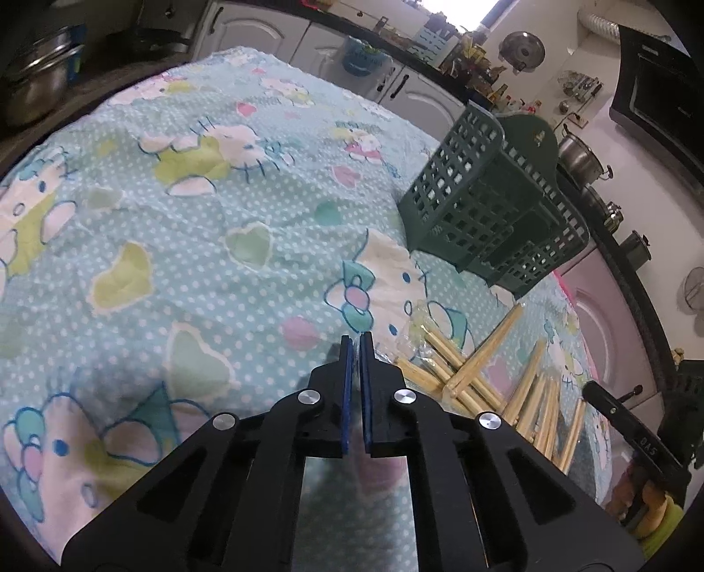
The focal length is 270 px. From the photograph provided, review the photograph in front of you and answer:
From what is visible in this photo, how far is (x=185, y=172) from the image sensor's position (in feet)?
0.46

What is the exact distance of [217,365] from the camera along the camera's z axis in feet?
0.31

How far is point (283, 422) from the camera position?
6.5 centimetres

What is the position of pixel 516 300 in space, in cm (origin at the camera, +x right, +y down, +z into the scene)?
(19.0, 2.3, 27.1)

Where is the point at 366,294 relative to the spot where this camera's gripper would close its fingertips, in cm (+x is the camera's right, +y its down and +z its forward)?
(0.9, -2.7, 2.7)

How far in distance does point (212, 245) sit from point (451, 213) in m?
0.16

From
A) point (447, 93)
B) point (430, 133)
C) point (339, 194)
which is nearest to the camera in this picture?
point (339, 194)

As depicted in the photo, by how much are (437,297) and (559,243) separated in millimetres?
149

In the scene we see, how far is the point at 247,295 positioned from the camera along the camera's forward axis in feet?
0.39

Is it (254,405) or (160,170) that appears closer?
(254,405)

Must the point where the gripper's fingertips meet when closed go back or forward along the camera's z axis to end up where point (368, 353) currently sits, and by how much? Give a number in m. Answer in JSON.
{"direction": "back", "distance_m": 0.027}

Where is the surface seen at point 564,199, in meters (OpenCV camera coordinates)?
(0.244, -0.093, 0.229)

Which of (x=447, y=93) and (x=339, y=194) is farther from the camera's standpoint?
(x=447, y=93)

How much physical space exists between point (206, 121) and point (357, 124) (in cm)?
22.1

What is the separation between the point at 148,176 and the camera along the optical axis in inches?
4.80

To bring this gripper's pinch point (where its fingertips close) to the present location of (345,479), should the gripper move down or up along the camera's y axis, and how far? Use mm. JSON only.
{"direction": "down", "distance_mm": 47}

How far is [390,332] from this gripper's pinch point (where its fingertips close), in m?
0.03

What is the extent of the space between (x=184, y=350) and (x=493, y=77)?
1.86m

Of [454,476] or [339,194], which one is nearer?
[454,476]

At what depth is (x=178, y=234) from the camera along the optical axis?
11.6cm

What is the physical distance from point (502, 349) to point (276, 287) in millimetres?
187

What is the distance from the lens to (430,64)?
1138 millimetres

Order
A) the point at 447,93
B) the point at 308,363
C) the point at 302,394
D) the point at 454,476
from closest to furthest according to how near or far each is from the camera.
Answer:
the point at 454,476
the point at 302,394
the point at 308,363
the point at 447,93

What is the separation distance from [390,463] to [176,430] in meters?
0.09

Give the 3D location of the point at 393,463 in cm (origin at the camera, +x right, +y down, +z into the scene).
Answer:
(1.9, 8.4, 10.3)

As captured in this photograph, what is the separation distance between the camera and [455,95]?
2.925 feet

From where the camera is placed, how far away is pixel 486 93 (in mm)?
1166
